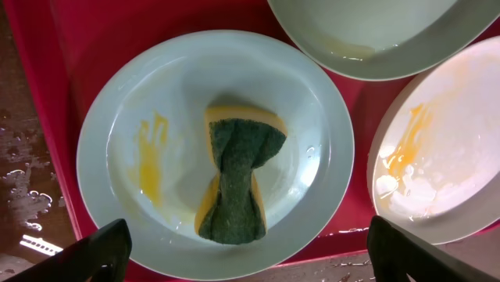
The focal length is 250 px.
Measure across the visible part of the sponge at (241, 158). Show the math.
Physical size ≈ 9.5 cm
Edges: (233, 244), (247, 107)
Size in pixels = sqrt((247 - 233)^2 + (244 - 107)^2) = 138 px
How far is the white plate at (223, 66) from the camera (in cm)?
16.9
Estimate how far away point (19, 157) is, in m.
0.164
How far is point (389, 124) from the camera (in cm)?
19.7
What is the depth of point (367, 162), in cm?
21.4
